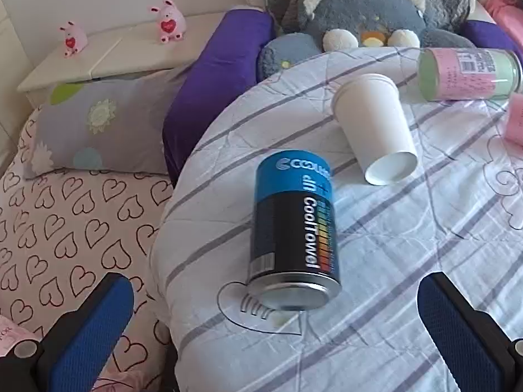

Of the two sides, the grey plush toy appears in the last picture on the right.
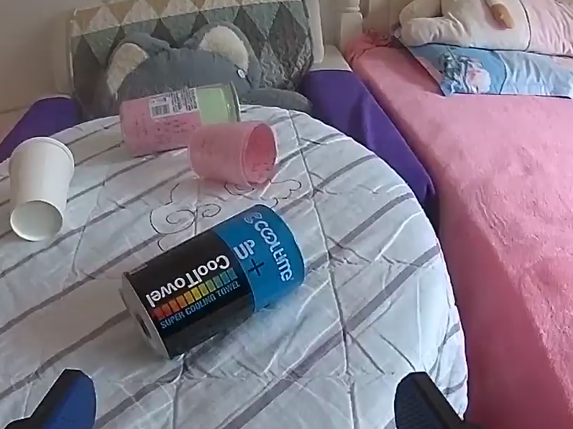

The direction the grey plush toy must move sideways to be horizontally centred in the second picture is right.
